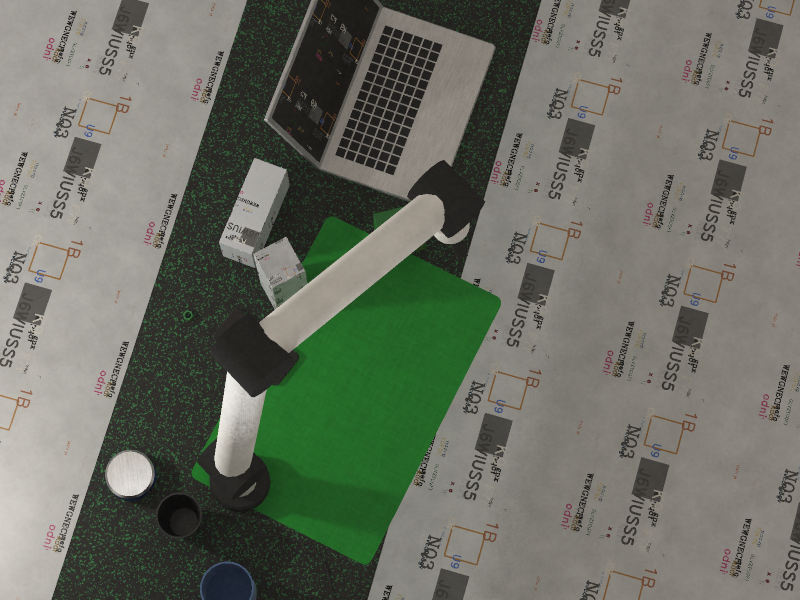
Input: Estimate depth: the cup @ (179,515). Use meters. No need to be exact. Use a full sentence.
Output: In this image, the depth of the cup @ (179,515) is roughly 3.6 meters.
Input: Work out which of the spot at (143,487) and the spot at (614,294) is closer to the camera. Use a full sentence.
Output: For the spot at (143,487) versus the spot at (614,294), closer to the camera is the spot at (143,487).
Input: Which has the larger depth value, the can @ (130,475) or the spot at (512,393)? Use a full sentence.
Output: Comparing the can @ (130,475) with the spot at (512,393), the object at greater depth is the spot at (512,393).
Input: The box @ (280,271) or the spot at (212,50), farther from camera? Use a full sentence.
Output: Between the box @ (280,271) and the spot at (212,50), the one lying at greater depth is the spot at (212,50).
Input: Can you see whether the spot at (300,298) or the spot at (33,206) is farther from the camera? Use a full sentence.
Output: Between the spot at (300,298) and the spot at (33,206), the greater distance from the camera belongs to the spot at (33,206).
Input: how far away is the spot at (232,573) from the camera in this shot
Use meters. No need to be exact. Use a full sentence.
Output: The range from the camera to the spot at (232,573) is 3.5 meters.
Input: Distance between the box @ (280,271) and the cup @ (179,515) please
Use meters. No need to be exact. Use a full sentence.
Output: As the crow flies, the box @ (280,271) to the cup @ (179,515) is 0.5 meters.
